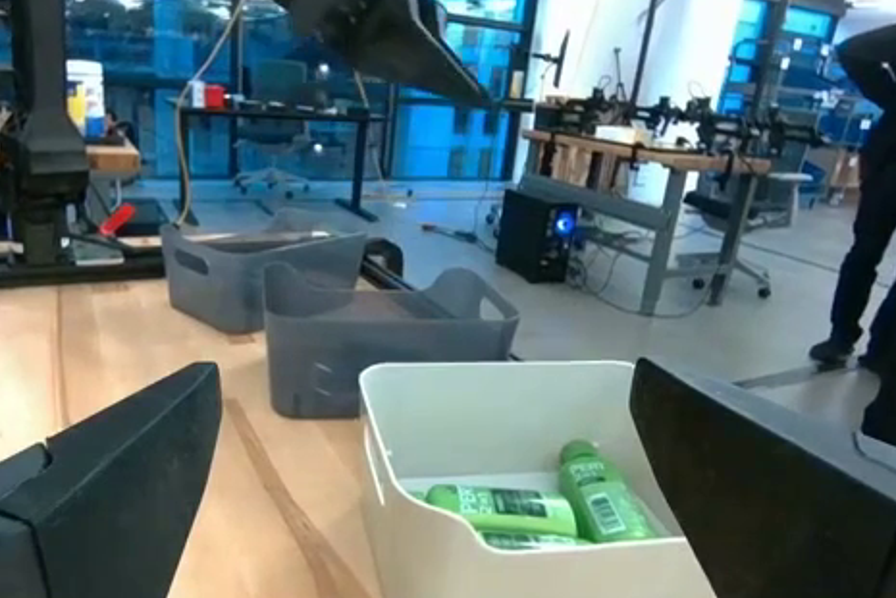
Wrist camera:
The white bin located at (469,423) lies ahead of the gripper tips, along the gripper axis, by 0.25 m.
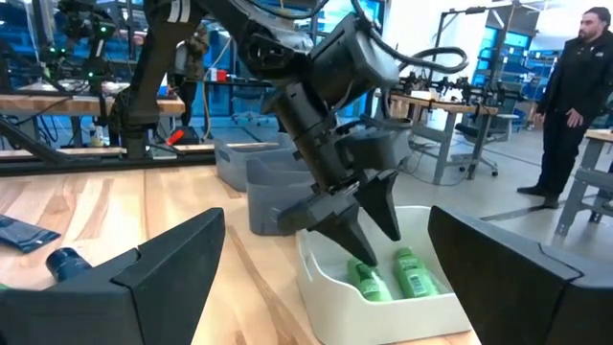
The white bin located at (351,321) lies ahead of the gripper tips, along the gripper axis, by 0.11 m.
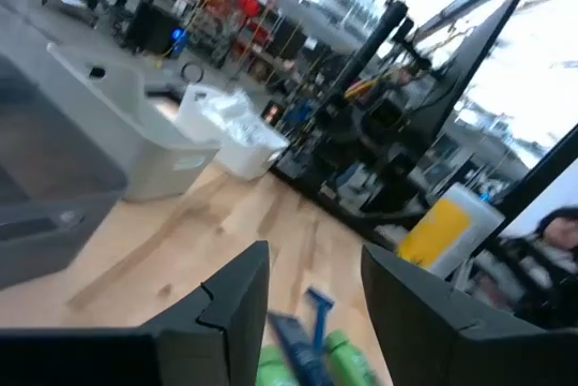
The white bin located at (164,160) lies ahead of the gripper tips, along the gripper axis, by 0.28 m.
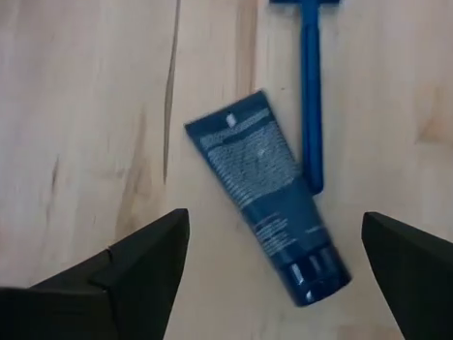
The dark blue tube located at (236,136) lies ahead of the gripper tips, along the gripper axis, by 0.06 m.
